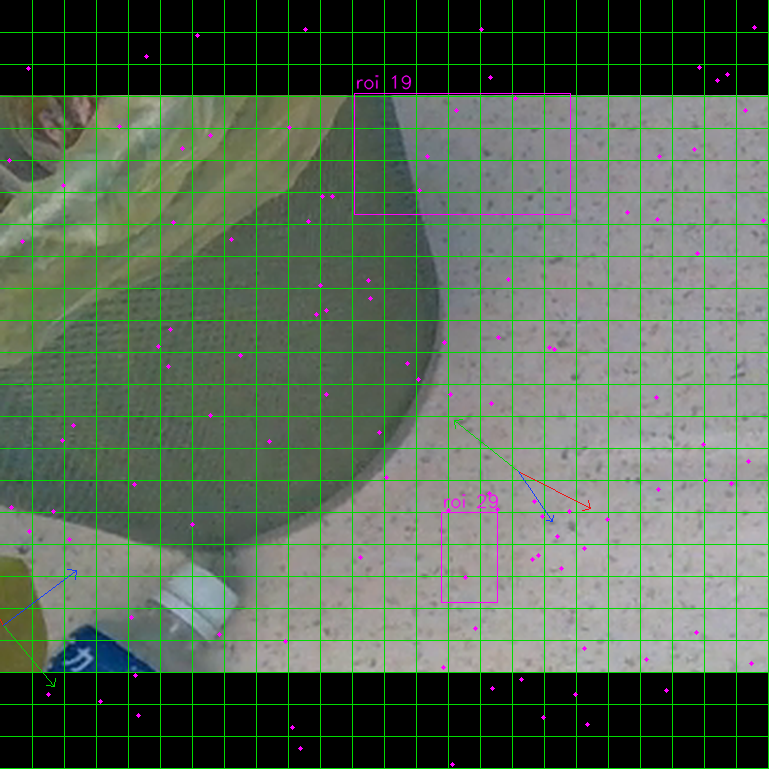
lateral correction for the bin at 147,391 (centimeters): 8.7 to the left
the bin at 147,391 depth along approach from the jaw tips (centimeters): 12.9
